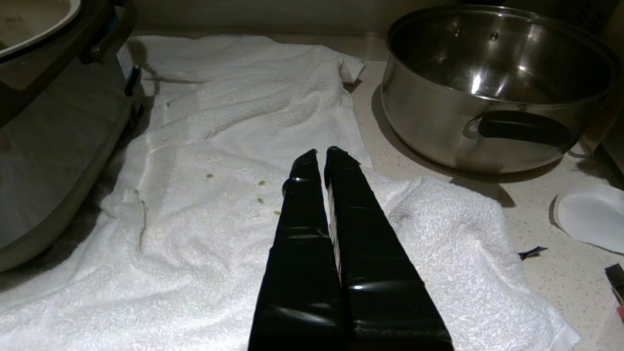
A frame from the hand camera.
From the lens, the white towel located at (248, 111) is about 19.7 inches away.
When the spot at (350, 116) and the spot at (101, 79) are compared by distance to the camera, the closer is the spot at (101, 79).
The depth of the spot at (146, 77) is 22.8 inches.
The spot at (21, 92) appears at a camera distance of 10.5 inches.
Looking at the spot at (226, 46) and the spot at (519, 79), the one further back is the spot at (226, 46).
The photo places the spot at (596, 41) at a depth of 17.1 inches.
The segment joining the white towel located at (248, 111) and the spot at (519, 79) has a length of 14.2 inches.
